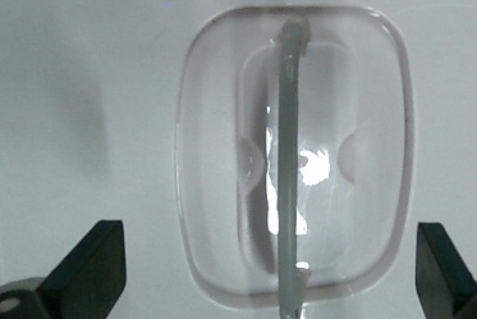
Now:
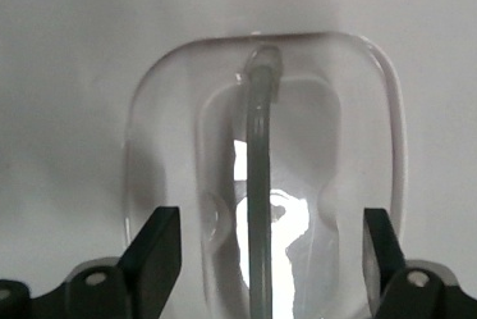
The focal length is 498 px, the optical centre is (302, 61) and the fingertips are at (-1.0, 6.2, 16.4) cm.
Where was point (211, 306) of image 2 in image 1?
[243, 243]
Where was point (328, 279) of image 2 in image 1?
[345, 228]
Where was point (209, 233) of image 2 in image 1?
[244, 175]
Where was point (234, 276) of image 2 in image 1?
[264, 215]
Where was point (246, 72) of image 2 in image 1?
[279, 38]
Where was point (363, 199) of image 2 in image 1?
[379, 158]
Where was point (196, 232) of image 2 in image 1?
[233, 174]
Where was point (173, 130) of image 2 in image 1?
[218, 83]
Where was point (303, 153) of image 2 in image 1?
[327, 110]
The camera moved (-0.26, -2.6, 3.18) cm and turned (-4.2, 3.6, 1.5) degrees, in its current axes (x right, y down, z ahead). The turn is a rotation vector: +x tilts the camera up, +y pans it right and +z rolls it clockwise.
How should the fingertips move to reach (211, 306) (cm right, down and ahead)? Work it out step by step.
Match in image 1: (243, 243)
Lens distortion: small
Corrected for the turn = (243, 243) rotated by (4.2, -3.6, -1.5) degrees = (217, 206)
Shift in y = 206 - 306 = -100 px
Pixels from centre = 206 - 61 = 145 px
Depth = (focal length · move down - pixels from centre · move ahead) / shift = (498 · (-2.6) - 145 · 3.18) / (-100) = (-1294.8 - 461.1) / (-100) = -1755.9 / (-100) = 17.6 cm
Right of the camera = (x - centre x) · depth / focal length = (211 - 302) · 17.6 / 498 = -3.2 cm
Down from the camera = (y - centre y) · depth / focal length = (306 - 61) · 17.6 / 498 = 8.7 cm
Offset = (right, down, depth) - fingertips = (-3.2, 8.7, 17.6) - (-1.0, 6.2, 16.4) = (-2.2, 2.5, 1.2) cm
Between the fingers? no
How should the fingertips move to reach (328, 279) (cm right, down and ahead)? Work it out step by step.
Match in image 1: (345, 228)
Lens distortion: small
Corrected for the turn = (345, 228) rotated by (4.2, -3.6, -1.5) degrees = (317, 187)
Shift in y = 187 - 279 = -92 px
Pixels from centre = 187 - 61 = 126 px
Depth = (focal length · move down - pixels from centre · move ahead) / shift = (498 · (-2.6) - 126 · 3.18) / (-92) = (-1294.8 - 400.68) / (-92) = -1695.48 / (-92) = 18.4 cm
Right of the camera = (x - centre x) · depth / focal length = (328 - 302) · 18.4 / 498 = 1.0 cm
Down from the camera = (y - centre y) · depth / focal length = (279 - 61) · 18.4 / 498 = 8.1 cm
Offset = (right, down, depth) - fingertips = (1.0, 8.1, 18.4) - (-1.0, 6.2, 16.4) = (2.0, 1.9, 2.0) cm
Between the fingers? no
